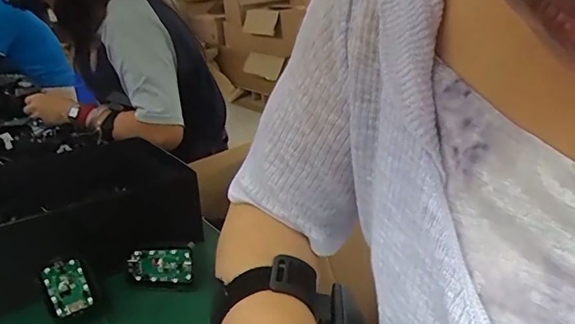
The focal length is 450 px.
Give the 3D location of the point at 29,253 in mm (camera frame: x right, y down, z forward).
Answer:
(-228, 81, 399)

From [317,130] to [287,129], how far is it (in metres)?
0.025

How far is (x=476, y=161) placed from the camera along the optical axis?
0.599 ft

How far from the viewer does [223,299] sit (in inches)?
11.04

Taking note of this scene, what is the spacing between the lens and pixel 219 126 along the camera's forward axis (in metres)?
1.078

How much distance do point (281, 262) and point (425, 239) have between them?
0.420 feet

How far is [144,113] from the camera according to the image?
857mm

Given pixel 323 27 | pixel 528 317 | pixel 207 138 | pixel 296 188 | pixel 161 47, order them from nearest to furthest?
pixel 528 317, pixel 323 27, pixel 296 188, pixel 161 47, pixel 207 138

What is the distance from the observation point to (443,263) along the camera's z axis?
0.185 metres

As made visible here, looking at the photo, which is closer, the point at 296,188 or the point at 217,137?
the point at 296,188

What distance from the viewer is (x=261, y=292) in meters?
0.278

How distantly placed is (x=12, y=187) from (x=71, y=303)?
0.201 meters

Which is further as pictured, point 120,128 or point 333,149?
point 120,128

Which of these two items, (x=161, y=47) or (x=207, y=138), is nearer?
(x=161, y=47)

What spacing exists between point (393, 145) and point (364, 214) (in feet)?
0.267

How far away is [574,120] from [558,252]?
4.6 cm

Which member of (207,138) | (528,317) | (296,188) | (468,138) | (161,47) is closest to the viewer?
(528,317)

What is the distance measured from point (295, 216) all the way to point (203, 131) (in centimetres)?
73.8

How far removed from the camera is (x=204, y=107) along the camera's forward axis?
100.7cm

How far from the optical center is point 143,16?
34.71 inches

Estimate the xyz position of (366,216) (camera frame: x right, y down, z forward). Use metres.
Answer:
(0.050, 0.035, 0.286)

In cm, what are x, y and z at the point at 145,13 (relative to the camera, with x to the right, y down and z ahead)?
(-28.1, -29.4, 89.3)

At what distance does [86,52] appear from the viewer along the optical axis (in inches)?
36.79
